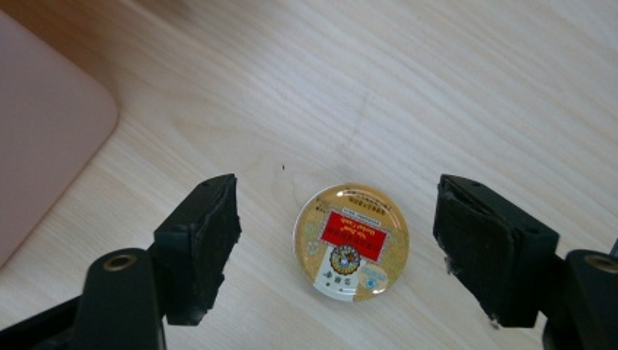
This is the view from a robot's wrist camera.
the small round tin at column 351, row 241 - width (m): 0.07
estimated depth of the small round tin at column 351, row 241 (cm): 19
